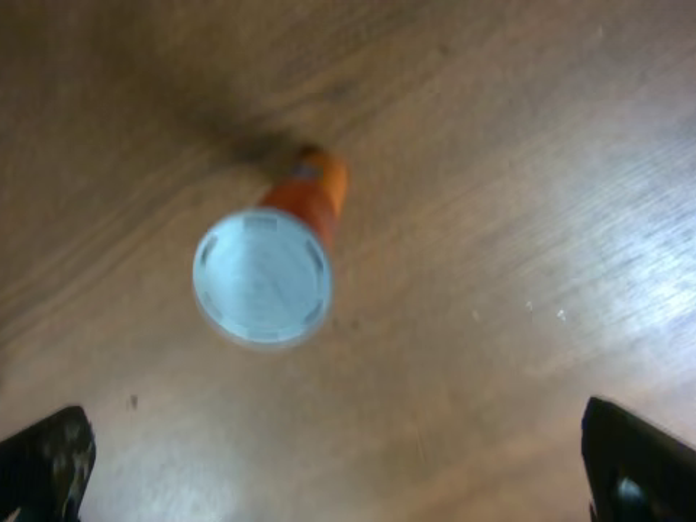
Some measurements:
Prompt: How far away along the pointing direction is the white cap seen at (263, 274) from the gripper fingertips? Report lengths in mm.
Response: 27

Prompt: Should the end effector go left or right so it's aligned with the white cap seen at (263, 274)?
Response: left

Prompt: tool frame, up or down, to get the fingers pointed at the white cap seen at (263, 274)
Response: up

